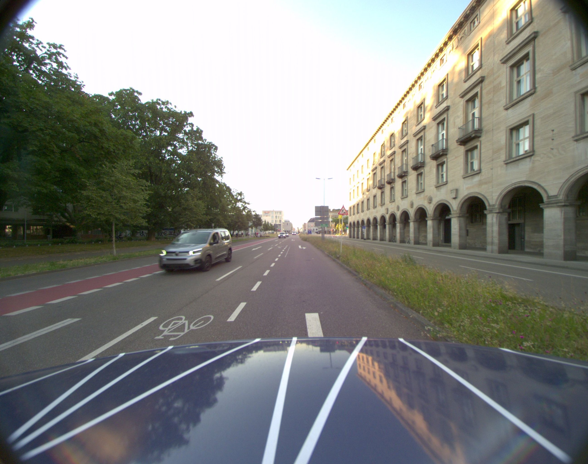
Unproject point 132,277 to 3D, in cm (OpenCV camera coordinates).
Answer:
(-660, 174, 839)

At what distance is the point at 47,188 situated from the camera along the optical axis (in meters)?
11.2

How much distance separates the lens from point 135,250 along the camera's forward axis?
20.2 meters

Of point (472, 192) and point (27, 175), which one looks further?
point (472, 192)

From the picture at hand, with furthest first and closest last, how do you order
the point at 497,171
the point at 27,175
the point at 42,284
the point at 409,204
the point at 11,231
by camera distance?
1. the point at 11,231
2. the point at 409,204
3. the point at 497,171
4. the point at 27,175
5. the point at 42,284

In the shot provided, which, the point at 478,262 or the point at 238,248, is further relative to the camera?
the point at 238,248

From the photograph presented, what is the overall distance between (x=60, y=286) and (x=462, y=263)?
1834 cm

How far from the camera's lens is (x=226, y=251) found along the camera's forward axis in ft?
36.1

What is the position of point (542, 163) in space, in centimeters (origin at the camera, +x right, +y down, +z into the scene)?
(1476, -425, 1232)

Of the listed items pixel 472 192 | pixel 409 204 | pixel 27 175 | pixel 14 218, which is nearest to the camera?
pixel 27 175

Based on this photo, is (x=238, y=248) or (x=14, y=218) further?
(x=14, y=218)

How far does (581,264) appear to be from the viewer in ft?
35.1

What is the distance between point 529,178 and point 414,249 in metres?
10.0

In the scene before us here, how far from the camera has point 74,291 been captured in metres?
6.45

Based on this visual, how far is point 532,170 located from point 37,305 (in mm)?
23245

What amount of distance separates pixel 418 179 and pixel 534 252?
503 inches

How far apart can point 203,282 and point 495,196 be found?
20.2 metres

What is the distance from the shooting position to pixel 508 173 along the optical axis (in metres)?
14.3

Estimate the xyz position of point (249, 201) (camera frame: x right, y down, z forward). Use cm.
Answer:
(-1388, -1007, 6310)

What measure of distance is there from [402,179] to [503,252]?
16.6 metres

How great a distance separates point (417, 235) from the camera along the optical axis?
2590 centimetres

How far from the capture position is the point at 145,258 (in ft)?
48.3

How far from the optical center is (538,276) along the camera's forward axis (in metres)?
8.39
